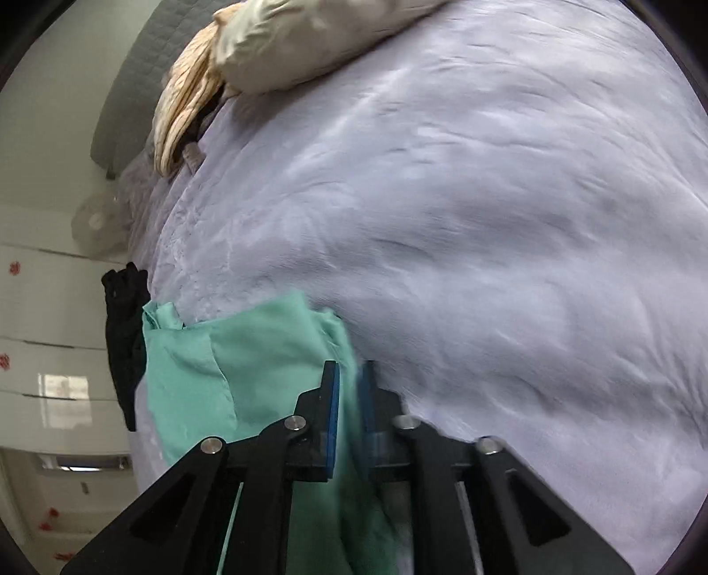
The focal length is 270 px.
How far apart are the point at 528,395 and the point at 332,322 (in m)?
0.09

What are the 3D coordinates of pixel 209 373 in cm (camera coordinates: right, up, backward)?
(-9.9, -5.2, -17.3)

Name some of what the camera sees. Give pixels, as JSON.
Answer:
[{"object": "white floor fan", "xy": [94, 225]}]

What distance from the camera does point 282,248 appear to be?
15.4 centimetres

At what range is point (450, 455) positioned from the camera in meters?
0.07

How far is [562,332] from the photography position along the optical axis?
69mm

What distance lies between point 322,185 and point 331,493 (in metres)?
0.15

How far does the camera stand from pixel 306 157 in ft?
0.55

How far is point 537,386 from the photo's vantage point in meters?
0.07

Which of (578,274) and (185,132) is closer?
(578,274)

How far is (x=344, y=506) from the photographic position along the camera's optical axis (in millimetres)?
93

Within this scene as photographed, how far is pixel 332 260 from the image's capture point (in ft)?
0.43

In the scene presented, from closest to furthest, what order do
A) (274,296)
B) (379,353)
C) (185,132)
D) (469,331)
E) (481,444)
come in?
(481,444)
(469,331)
(379,353)
(274,296)
(185,132)

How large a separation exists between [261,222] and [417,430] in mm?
155

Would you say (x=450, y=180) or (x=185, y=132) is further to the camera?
(x=185, y=132)

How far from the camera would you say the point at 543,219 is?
0.07 metres

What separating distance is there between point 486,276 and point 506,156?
0.162 ft

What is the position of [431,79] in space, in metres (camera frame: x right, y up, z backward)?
(0.046, 0.123, -0.112)
